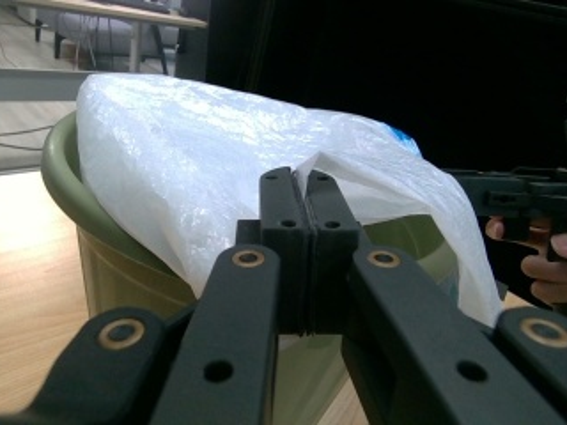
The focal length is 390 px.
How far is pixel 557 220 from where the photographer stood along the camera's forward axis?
0.247 m

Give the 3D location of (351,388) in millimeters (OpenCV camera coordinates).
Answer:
(59, 152, 332)

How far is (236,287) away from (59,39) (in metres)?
4.061

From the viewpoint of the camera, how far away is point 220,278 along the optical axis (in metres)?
0.070

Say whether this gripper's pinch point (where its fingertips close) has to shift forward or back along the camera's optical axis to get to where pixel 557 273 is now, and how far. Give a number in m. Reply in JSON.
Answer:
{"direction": "forward", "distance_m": 0.154}

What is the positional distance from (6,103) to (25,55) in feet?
3.935

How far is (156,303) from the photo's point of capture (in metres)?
0.143

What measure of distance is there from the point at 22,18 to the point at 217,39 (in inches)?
153.44

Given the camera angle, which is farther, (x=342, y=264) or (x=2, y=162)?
(x=2, y=162)

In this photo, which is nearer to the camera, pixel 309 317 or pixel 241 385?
pixel 241 385

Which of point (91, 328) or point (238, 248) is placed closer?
point (91, 328)

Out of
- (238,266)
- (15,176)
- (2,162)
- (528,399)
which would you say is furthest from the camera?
(2,162)

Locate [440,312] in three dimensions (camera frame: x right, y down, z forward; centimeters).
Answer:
(2.5, 1.6, 6.2)

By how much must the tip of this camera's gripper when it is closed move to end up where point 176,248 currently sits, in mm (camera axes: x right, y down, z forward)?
(-32, 15, 2)

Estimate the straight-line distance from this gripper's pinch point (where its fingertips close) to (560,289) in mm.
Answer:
255

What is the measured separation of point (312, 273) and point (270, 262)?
1.6 cm

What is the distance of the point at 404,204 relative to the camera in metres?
0.131

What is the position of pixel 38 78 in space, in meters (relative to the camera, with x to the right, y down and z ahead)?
(-1.081, -0.589, 1.645)

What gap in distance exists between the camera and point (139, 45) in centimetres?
186.0

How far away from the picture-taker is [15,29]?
12.327 ft

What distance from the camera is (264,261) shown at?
0.076 m

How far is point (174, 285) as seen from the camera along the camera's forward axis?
0.133 m

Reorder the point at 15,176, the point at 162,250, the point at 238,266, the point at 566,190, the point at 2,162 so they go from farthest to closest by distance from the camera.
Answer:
the point at 2,162, the point at 15,176, the point at 566,190, the point at 162,250, the point at 238,266

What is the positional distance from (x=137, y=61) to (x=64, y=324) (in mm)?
1892

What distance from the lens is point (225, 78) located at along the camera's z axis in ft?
5.830

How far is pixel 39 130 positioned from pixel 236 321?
2.371 m

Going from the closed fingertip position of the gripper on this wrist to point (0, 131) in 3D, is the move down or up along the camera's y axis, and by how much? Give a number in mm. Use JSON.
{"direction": "up", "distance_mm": 402}
